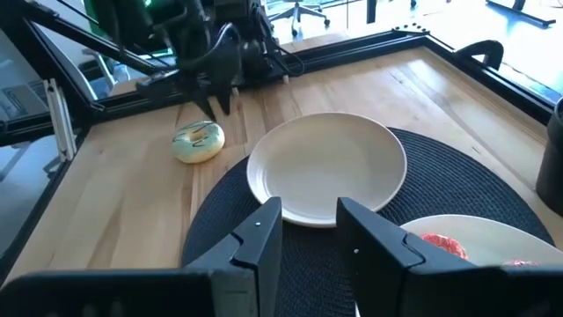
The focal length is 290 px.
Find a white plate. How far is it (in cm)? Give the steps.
Location: (329, 157)
Edge pixels: (254, 194), (399, 141)
Size in the image = √((399 − 254)² + (194 − 141)²) = 154 px
Real size ≈ 19.3 cm
Distance = focal length × real size ÷ size in the image = 290 × 19.3 ÷ 154 = 36.3 cm
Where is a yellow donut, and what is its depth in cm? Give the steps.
Location: (198, 141)
Edge pixels: (173, 148), (223, 136)
Size in the image = √((223 − 173)² + (148 − 136)²) = 51 px
Real size ≈ 8.1 cm
Distance = focal length × real size ÷ size in the image = 290 × 8.1 ÷ 51 = 46.1 cm
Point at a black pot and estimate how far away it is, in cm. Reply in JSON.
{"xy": [550, 177], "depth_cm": 28.7}
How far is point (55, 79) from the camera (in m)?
0.507
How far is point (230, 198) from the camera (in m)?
0.379
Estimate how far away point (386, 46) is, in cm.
60.2
